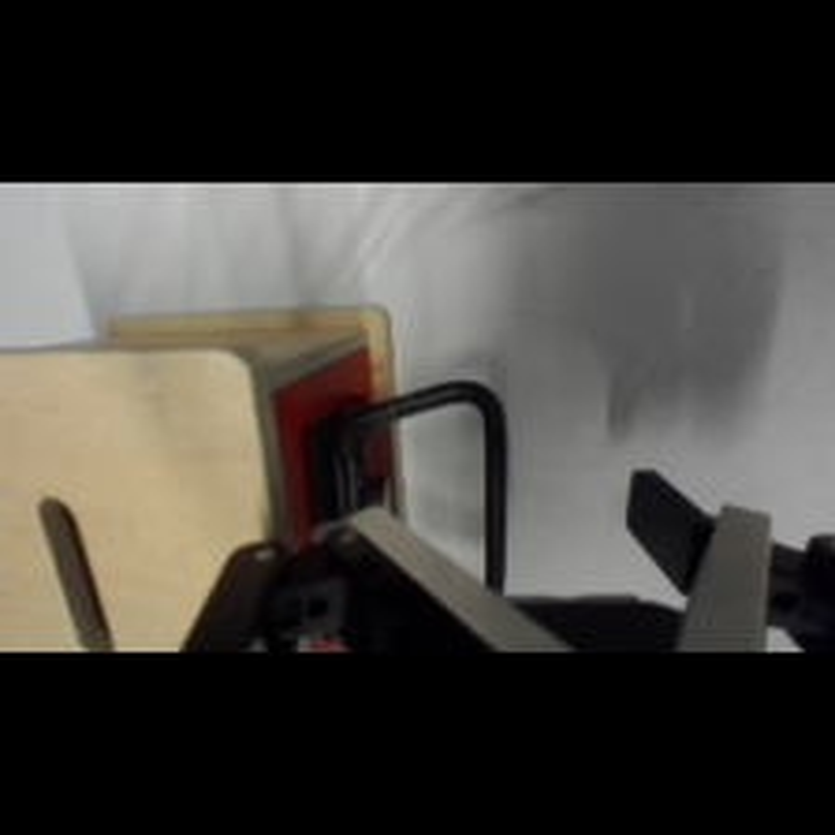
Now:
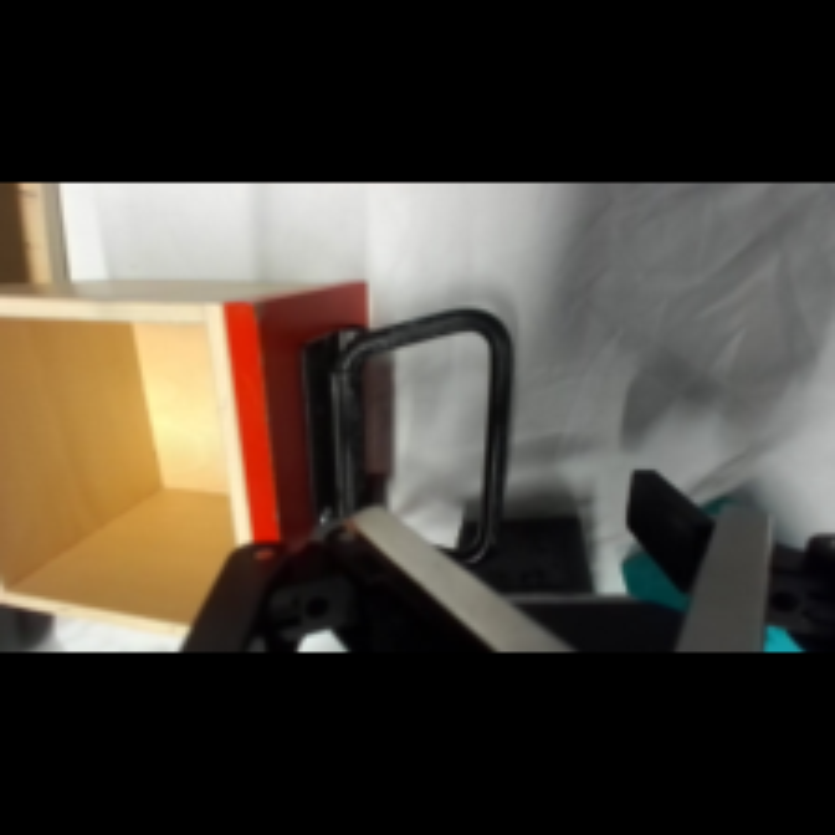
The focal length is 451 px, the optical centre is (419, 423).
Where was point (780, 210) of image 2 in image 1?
out of view
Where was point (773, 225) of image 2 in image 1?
out of view
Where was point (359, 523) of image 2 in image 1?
on the gripper
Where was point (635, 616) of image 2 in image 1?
on the gripper
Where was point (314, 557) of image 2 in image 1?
on the gripper
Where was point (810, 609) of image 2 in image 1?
on the gripper
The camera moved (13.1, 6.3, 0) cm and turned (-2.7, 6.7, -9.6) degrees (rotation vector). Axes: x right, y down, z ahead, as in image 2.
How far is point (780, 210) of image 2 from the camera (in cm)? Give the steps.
Match in image 1: out of view, so can't triangulate
Depth ≈ 15.0 cm
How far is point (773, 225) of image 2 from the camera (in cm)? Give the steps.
Match in image 1: out of view, so can't triangulate
Depth ≈ 15.2 cm
